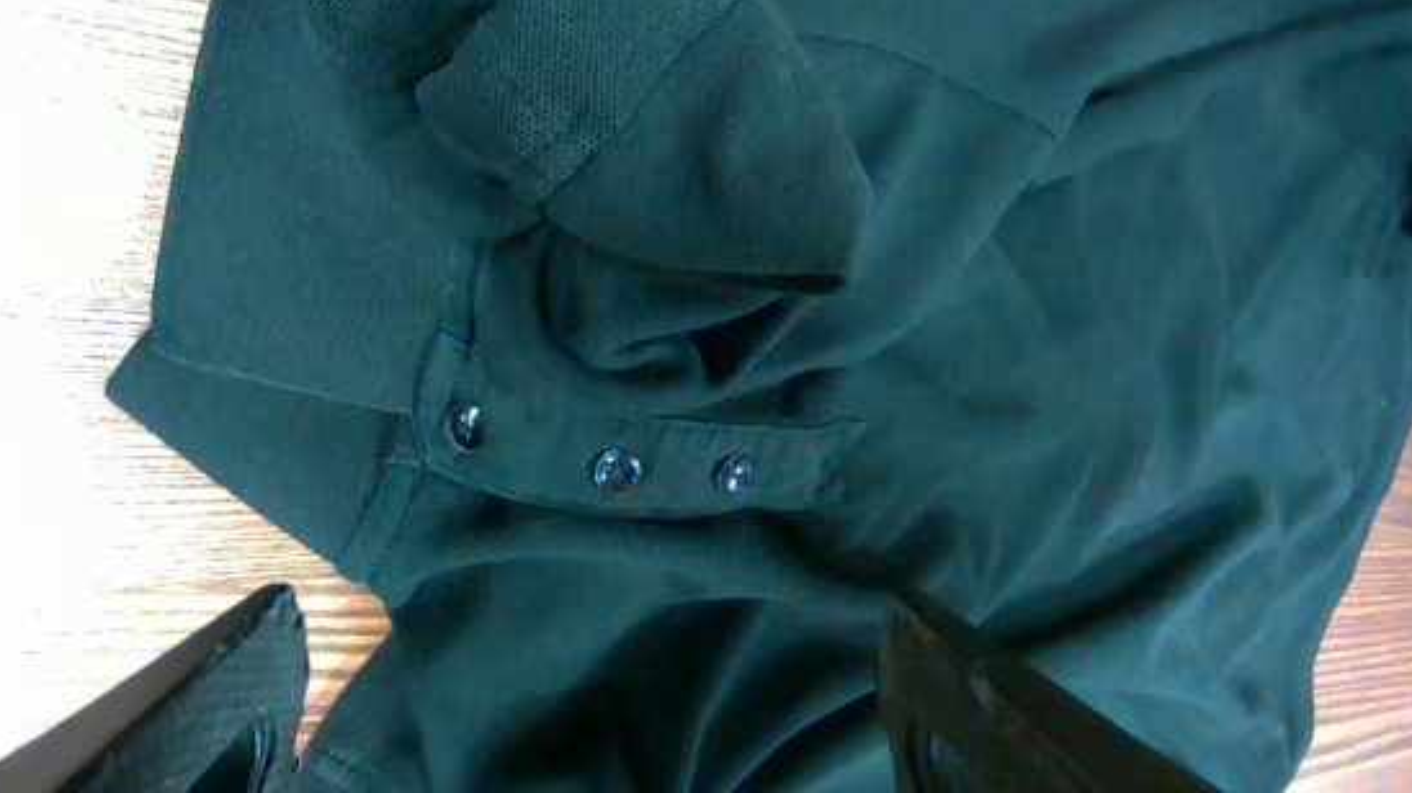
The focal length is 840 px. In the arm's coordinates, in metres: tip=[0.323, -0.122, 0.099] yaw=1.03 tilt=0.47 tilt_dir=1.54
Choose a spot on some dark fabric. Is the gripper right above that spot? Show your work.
Dark fabric: pixel (691, 225)
Where the gripper would land: (409, 383)
Error right in the image ≈ 0.062 m
Error up in the image ≈ 0.035 m
Image right, in the arm's axes = (cos(yaw), sin(yaw)) = (cos(1.03), sin(1.03)) = (0.515, 0.857)
Image up, in the arm's axes = (-sin(yaw), cos(yaw)) = (-0.857, 0.515)
Move = error right × image right + error up × image up = 0.062 × (0.515, 0.857) + 0.035 × (-0.857, 0.515) = (0.002, 0.071) m
Goal = tip + move = (0.323, -0.122) + (0.002, 0.071) = (0.325, -0.051) m
Length of the move = √(0.002² + 0.071²) = 0.071 m
Lined up (within 0.02 m)? 0.071 ≥ 0.02, so no
